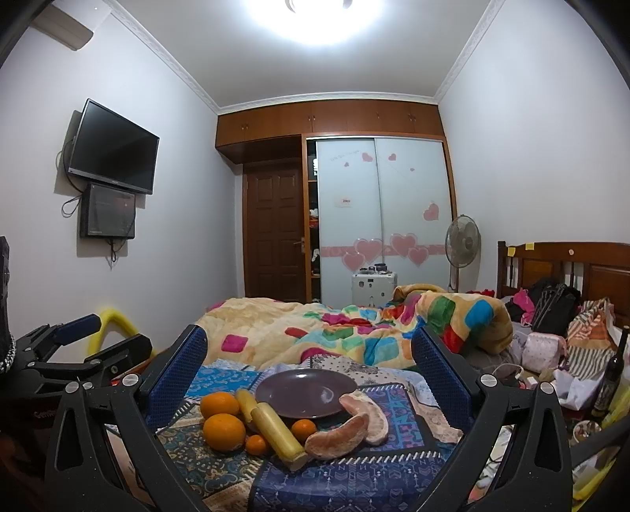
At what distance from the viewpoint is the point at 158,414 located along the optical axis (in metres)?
0.062

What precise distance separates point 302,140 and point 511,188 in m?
1.978

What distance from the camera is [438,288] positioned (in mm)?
1160

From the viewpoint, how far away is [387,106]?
2.149 meters

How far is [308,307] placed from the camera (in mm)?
1251

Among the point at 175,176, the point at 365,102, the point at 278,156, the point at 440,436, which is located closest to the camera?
the point at 440,436

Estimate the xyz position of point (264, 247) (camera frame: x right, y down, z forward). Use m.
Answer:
(-0.543, -0.176, 3.039)

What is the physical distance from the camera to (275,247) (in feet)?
9.894

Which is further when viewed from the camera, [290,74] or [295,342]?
[290,74]

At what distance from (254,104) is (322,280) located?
82.31 inches

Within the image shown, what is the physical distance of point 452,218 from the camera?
2.140m

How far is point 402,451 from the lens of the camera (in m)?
0.241

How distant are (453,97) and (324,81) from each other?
1313 millimetres

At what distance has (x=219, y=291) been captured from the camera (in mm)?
2588

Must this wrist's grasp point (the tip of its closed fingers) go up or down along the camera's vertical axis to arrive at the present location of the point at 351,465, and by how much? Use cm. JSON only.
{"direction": "down", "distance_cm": 22.7}

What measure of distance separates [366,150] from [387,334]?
2.017m

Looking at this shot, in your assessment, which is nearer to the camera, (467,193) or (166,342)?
(166,342)

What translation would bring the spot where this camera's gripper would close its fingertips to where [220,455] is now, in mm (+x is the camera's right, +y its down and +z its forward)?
(-122, 232, 114)

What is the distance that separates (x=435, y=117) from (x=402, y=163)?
0.760m

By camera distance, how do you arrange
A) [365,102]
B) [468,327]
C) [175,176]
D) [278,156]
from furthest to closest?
[278,156]
[365,102]
[175,176]
[468,327]

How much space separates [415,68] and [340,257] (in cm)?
205.9

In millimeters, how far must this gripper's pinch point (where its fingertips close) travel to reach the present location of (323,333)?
783

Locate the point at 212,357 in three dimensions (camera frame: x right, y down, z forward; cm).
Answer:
(-33.7, 34.3, 77.5)

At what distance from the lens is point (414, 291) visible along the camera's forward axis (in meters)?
1.164

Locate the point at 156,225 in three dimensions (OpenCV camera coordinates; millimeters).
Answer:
(-1128, -273, 1564)

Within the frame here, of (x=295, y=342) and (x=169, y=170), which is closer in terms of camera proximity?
(x=295, y=342)

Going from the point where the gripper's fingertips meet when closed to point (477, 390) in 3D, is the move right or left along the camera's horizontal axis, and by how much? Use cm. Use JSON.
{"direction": "right", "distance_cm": 5.6}
